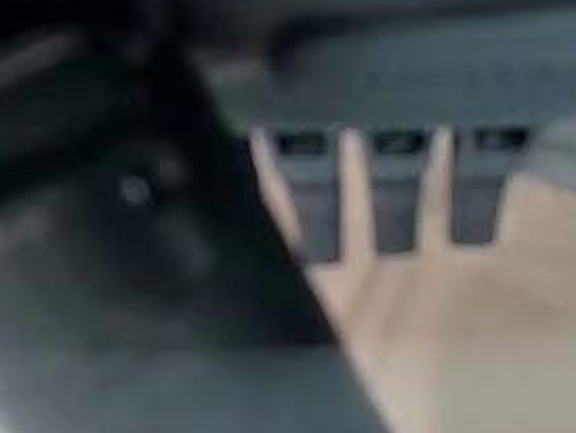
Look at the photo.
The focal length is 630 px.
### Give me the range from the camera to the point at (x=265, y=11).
About 7.3 cm from the camera.

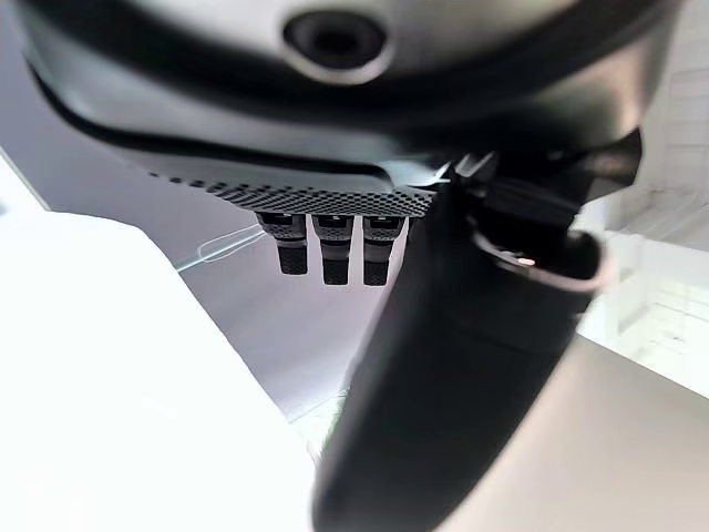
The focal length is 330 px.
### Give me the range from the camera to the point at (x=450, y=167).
About 6.6 cm from the camera.

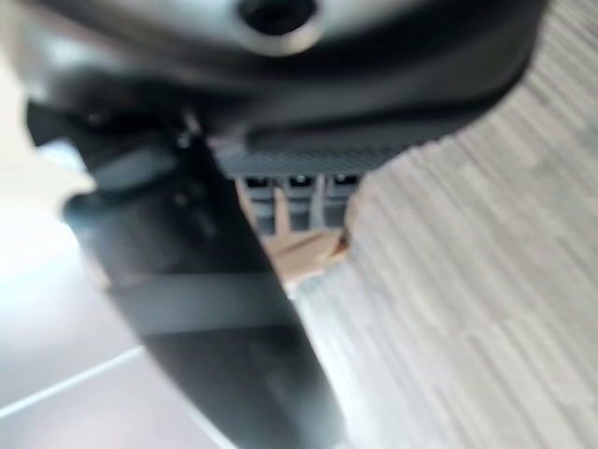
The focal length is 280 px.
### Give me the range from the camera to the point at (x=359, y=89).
About 6.1 cm from the camera.

